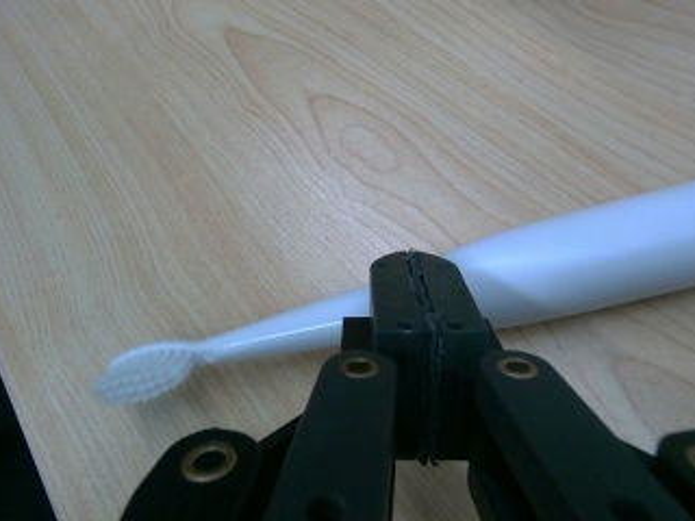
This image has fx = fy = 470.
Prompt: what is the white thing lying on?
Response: a light wood-grain surface

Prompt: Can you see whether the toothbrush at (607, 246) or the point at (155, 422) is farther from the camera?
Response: the point at (155, 422)

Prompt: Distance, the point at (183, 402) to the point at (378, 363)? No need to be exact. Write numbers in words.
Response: eight centimetres

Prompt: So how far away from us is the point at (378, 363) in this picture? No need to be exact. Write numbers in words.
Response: seven centimetres

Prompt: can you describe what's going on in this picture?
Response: a white electric toothbrush is lying on a pale wood-grain surface, with its bristled head towards the left. a black gripper with its jaws closed reaches in from the bottom and blocks part of the view of the toothbrush.

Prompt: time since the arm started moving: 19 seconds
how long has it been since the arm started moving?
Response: it's been 19 seconds since the arm started moving.

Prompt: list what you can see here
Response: a toothbrush, a black gripper, a wood-grain surface

